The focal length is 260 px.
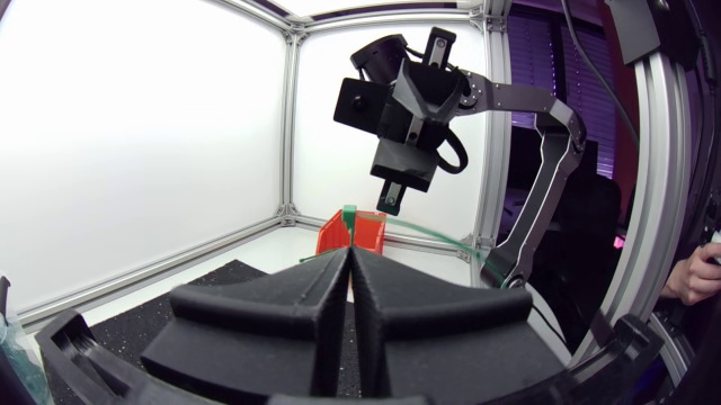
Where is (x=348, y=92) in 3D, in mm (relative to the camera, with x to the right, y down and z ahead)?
(-1, -81, 217)

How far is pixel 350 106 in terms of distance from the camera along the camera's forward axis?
0.221 metres

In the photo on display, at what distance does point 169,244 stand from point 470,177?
35.11 inches

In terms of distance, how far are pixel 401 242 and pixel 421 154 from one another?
2.160ft

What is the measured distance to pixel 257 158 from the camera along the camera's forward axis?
84.8cm

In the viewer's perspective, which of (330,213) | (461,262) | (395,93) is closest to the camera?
(395,93)

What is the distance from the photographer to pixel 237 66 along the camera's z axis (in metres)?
0.691

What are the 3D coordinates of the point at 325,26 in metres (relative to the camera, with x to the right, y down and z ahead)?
(-0.092, -0.579, 0.811)

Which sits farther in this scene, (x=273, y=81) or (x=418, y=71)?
(x=273, y=81)

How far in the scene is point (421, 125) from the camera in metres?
0.197

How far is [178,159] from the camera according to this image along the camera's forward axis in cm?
56.1

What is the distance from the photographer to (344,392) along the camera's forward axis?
0.263 meters

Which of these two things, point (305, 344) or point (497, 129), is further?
point (497, 129)

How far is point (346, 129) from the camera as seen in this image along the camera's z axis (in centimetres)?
86.6

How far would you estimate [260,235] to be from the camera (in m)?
0.843

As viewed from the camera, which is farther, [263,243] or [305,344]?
[263,243]

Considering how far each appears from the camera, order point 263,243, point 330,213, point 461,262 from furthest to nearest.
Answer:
point 330,213 → point 263,243 → point 461,262

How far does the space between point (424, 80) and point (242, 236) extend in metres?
0.762

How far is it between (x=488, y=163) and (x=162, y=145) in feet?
2.890

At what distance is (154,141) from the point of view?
485 millimetres

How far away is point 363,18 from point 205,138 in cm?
64.8

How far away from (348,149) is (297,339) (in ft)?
2.788

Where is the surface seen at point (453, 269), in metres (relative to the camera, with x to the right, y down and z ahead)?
(0.295, 0.245, 0.657)
